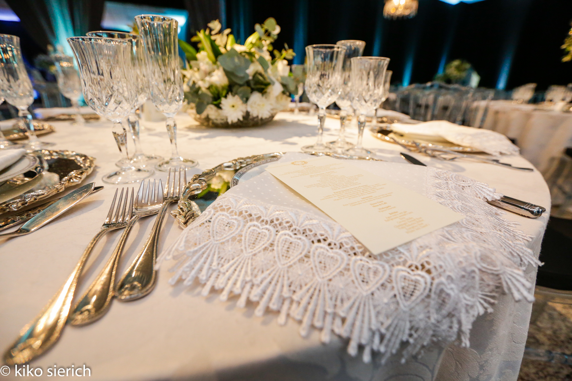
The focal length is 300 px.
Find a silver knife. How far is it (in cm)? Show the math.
Position in the image: (502, 201)
Opposite edges: (401, 155), (542, 215)
Size in the image = sqrt((542 - 401)^2 + (215 - 155)^2) = 153 px
Real size: about 18.0 cm
Depth = focal length * real size / size in the image = 300 * 18.0 / 153 = 35.3 cm
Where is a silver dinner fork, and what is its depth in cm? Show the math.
Position in the image: (62, 300)
Opposite edges: (14, 364), (125, 197)
Size in the image = sqrt((125 - 14)^2 + (364 - 197)^2) = 201 px
Real size: about 14.3 cm
Depth = focal length * real size / size in the image = 300 * 14.3 / 201 = 21.3 cm
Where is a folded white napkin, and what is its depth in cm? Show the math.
Position in the image: (461, 135)
Opposite edges: (392, 124), (517, 146)
Size in the image = sqrt((517 - 392)^2 + (146 - 124)^2) = 127 px
Real size: about 26.3 cm
Depth = focal length * real size / size in the image = 300 * 26.3 / 127 = 62.1 cm
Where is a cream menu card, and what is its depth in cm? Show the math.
Position in the image: (364, 201)
Opposite edges: (267, 166), (454, 221)
Size in the image = sqrt((454 - 267)^2 + (221 - 166)^2) = 195 px
Real size: about 19.5 cm
Depth = focal length * real size / size in the image = 300 * 19.5 / 195 = 30.0 cm
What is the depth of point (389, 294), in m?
0.219
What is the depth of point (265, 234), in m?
0.263
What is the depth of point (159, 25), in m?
0.479
